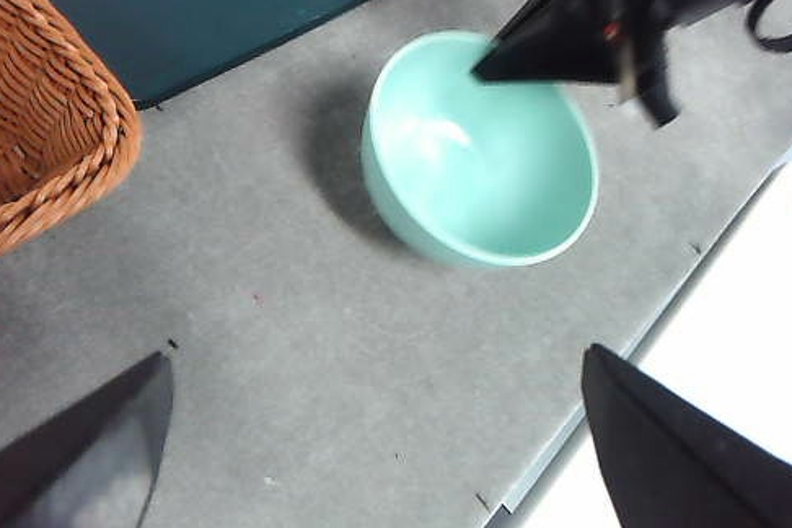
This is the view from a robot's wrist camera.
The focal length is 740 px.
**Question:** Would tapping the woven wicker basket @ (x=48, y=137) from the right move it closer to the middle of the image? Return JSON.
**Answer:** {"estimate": "no"}

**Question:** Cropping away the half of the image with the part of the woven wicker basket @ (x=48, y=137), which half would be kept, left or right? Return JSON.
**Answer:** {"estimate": "right"}

